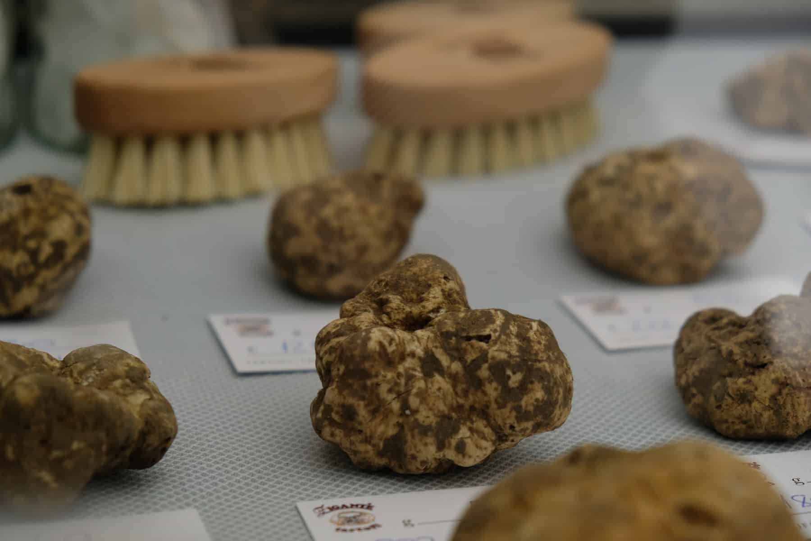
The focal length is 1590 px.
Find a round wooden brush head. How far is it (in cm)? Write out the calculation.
Location: (205, 92)
Edge pixels: (76, 104), (334, 80)
Size in pixels = sqrt((334 - 76)**2 + (104 - 80)**2) = 259 px
Real size ~ 9.9 cm
Depth = focal length * real size / size in pixels = 1590 * 9.9 / 259 = 60.8 cm
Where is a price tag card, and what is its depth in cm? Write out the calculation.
Location: (665, 309)
Edge pixels: (580, 322), (798, 286)
Size in pixels = sqrt((798 - 580)**2 + (322 - 286)**2) = 221 px
Real size ~ 7.2 cm
Depth = focal length * real size / size in pixels = 1590 * 7.2 / 221 = 51.8 cm
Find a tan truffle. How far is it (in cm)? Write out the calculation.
Location: (434, 374)
Edge pixels: (317, 367), (570, 381)
Size in pixels = sqrt((570 - 317)**2 + (381 - 367)**2) = 253 px
Real size ~ 6.7 cm
Depth = focal length * real size / size in pixels = 1590 * 6.7 / 253 = 42.1 cm
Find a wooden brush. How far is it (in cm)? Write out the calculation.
Location: (203, 124)
Edge pixels: (92, 141), (328, 104)
Size in pixels = sqrt((328 - 92)**2 + (141 - 104)**2) = 239 px
Real size ~ 9.2 cm
Depth = focal length * real size / size in pixels = 1590 * 9.2 / 239 = 61.2 cm
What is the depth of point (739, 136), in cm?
66.7
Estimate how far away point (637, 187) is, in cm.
55.1
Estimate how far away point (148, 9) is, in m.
0.666
